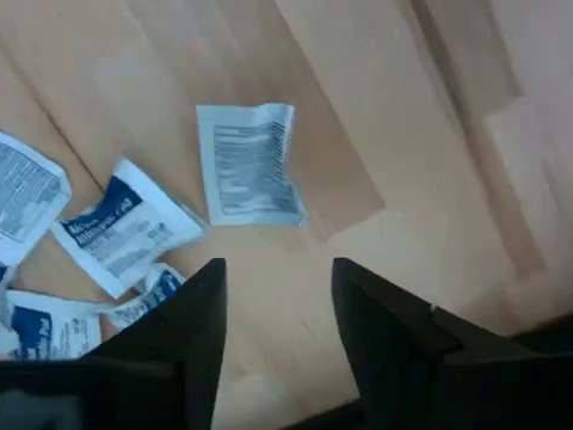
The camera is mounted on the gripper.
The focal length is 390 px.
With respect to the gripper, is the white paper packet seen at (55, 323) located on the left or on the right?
left
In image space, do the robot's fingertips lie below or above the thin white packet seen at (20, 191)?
below
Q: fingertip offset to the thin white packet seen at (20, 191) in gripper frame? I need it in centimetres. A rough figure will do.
left 10; up 1; forward 5
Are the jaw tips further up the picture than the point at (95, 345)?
yes
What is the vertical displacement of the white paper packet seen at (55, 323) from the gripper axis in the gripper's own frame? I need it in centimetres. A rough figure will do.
down 6
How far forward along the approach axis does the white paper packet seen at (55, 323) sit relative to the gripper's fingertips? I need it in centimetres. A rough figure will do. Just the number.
5
